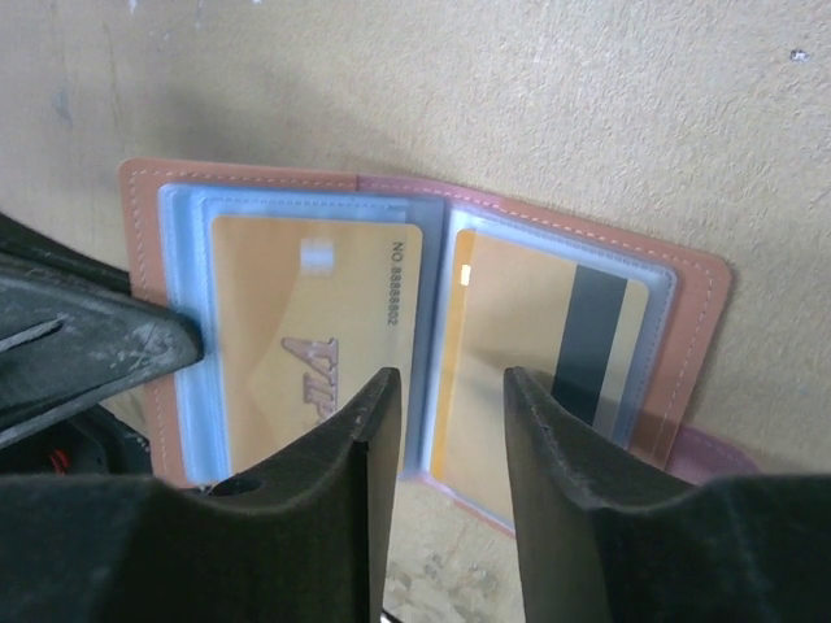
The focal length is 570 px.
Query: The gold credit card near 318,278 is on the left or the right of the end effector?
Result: left
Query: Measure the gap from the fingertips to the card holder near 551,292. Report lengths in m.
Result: 0.034
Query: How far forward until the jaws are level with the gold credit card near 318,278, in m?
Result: 0.021
